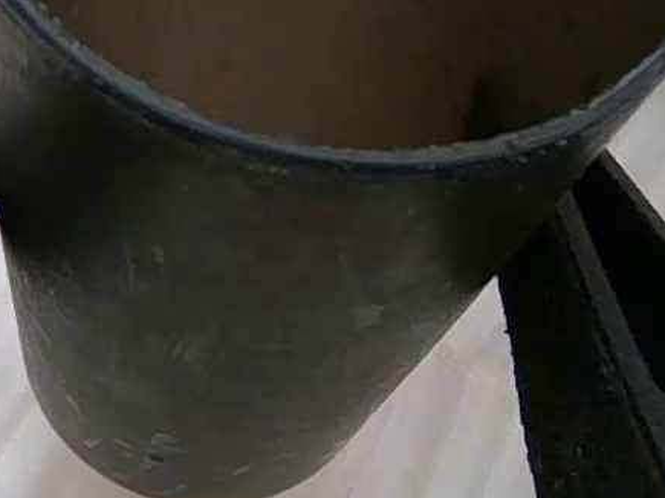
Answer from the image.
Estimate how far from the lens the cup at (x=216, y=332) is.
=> 122 mm
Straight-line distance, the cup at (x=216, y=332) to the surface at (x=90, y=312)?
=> 20 mm
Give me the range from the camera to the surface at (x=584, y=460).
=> 124 mm
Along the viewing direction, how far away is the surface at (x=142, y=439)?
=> 168 mm
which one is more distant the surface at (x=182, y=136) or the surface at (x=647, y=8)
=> The surface at (x=647, y=8)
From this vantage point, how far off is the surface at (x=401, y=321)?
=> 127 mm
